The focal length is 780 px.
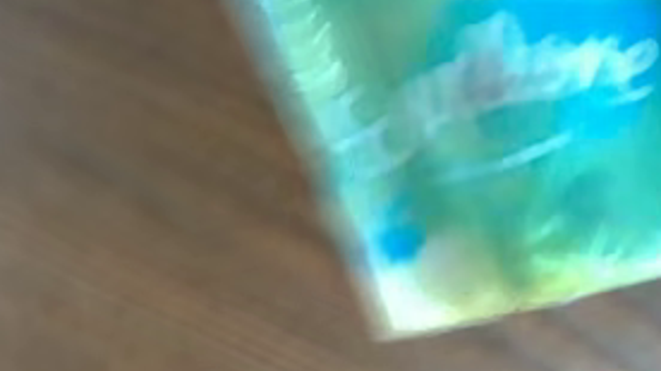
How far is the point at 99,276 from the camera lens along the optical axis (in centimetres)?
15.0

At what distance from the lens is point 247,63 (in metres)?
0.14

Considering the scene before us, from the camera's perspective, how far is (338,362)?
15.2cm

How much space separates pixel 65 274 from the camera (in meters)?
0.15

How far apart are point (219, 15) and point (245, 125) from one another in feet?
0.06

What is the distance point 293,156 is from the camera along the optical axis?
0.462ft

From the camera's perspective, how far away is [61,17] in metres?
0.14

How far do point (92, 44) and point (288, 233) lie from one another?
4.8 centimetres

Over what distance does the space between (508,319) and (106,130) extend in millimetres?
83

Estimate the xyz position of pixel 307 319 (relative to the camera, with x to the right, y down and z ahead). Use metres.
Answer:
(-0.004, 0.026, 0.150)

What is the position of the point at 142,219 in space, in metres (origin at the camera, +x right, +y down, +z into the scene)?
(-0.035, 0.006, 0.146)

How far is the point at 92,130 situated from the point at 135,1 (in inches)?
0.96

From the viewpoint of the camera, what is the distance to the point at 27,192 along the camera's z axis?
146 millimetres

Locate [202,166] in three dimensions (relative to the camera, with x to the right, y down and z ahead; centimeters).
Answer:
(-2.3, -0.3, 14.3)

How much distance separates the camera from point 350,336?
150mm

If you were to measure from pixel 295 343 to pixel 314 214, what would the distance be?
0.089ft

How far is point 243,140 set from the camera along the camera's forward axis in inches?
5.54
